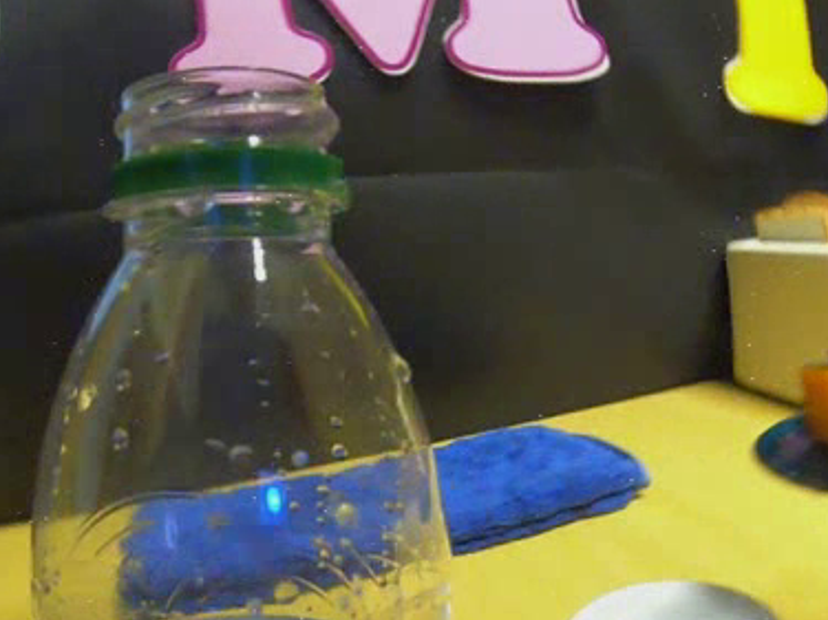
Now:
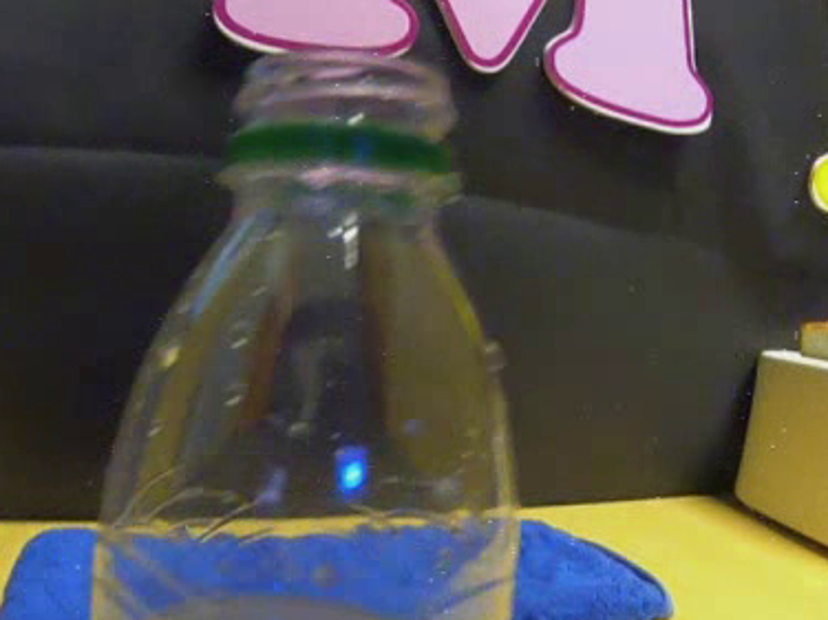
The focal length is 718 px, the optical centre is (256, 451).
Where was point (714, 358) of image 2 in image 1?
[682, 259]
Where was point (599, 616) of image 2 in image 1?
[579, 489]
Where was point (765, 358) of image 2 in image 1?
[729, 250]
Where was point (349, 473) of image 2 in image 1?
moved
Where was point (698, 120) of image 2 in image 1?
[597, 64]
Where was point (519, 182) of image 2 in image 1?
[453, 154]
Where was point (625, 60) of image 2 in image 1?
[517, 31]
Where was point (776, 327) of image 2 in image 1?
[735, 220]
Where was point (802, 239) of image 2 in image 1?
[736, 139]
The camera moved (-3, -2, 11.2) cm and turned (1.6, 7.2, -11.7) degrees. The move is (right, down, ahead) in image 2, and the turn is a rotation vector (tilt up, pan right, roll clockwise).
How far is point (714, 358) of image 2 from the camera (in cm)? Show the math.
In image 1: (682, 259)
Lens distortion: too large to triangulate
Depth by eye ≈ 49.6 cm
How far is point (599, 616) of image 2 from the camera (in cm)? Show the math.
In image 1: (579, 489)
Lens distortion: too large to triangulate
Depth by eye ≈ 32.2 cm
